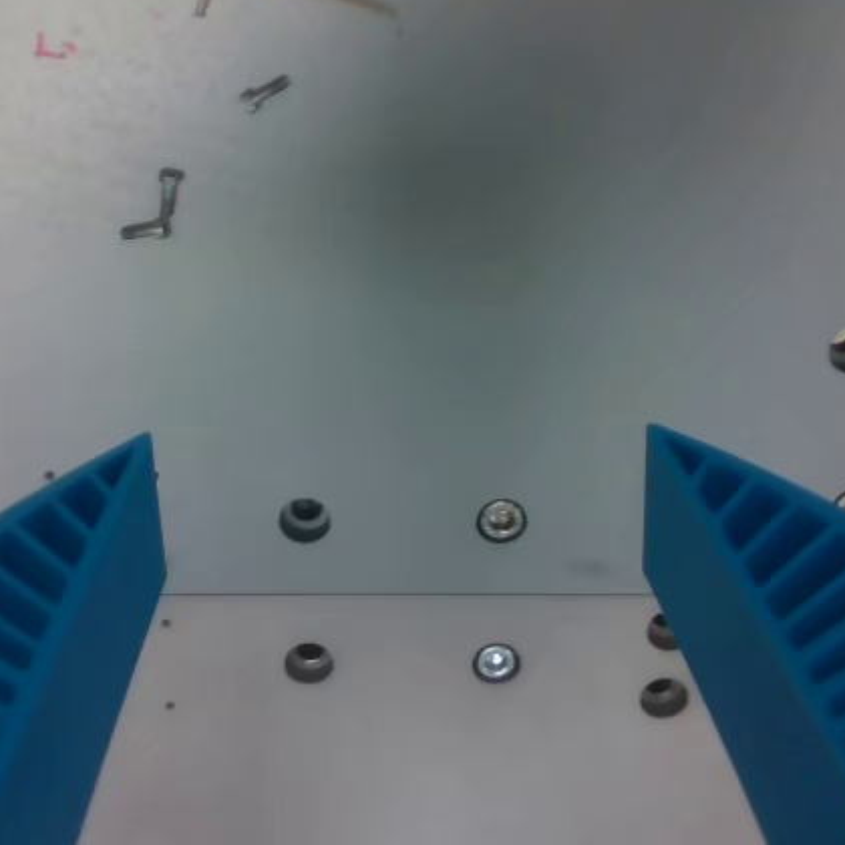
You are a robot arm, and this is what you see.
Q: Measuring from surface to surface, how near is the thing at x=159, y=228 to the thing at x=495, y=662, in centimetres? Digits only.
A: 19
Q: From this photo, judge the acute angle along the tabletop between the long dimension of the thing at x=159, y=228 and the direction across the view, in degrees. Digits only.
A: 53
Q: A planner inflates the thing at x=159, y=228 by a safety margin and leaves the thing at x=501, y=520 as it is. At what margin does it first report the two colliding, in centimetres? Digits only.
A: 15
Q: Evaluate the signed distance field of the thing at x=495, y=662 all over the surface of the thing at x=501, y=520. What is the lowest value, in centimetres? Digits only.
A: 4
